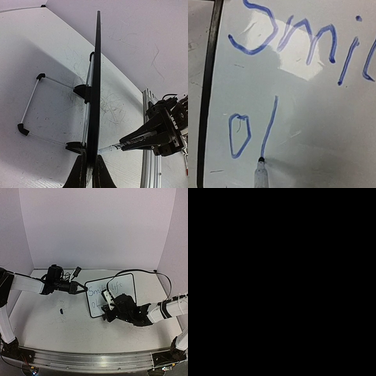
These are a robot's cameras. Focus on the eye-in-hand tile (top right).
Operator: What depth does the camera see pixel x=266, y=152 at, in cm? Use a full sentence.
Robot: Looking through the camera, pixel x=266, y=152 is about 13.6 cm away.
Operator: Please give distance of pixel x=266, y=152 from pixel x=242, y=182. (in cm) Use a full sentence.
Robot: Going straight from pixel x=266, y=152 to pixel x=242, y=182 covers 3.5 cm.
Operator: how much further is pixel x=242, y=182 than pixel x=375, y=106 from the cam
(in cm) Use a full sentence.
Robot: In this image, pixel x=242, y=182 is behind pixel x=375, y=106 by roughly 3.6 cm.
